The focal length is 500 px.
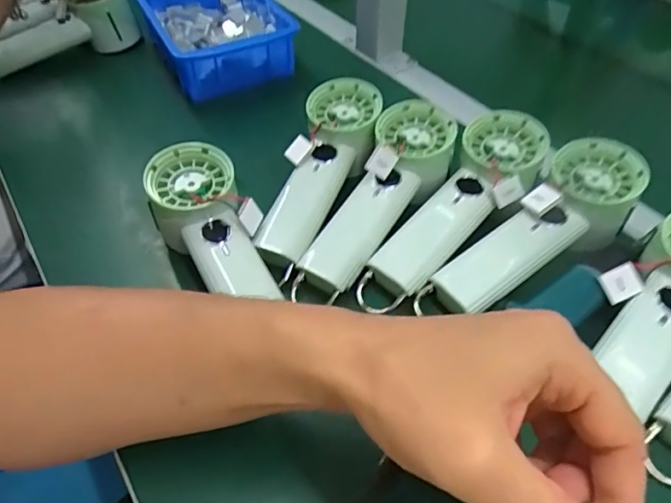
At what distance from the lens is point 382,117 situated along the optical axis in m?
0.395

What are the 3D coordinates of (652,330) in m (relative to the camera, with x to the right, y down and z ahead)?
(0.191, 0.047, 0.304)

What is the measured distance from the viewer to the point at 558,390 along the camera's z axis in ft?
0.609

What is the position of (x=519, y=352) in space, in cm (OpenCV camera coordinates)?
(6.7, 3.7, 18.2)

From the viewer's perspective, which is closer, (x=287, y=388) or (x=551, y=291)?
(x=287, y=388)

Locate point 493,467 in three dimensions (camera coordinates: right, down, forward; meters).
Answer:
(0.050, 0.068, 0.159)

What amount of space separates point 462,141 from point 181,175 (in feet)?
0.701

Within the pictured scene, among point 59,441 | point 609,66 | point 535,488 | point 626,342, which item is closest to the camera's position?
point 535,488

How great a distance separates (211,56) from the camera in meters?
0.469

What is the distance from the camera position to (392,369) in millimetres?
187

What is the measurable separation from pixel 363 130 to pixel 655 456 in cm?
28.8

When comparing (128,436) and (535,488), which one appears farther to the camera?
(128,436)

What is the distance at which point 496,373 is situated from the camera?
0.585 feet

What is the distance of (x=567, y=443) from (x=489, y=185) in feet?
0.654

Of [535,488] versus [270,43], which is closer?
[535,488]

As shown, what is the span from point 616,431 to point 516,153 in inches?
9.75

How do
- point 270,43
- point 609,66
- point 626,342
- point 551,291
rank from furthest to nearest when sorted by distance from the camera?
point 609,66
point 270,43
point 551,291
point 626,342

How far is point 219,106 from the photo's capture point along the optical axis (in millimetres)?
562

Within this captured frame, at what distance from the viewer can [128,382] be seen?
0.231 m

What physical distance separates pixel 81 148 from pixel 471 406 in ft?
1.906

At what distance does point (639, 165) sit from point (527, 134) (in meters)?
0.082

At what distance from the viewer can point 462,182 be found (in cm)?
38.2

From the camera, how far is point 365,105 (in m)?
0.419
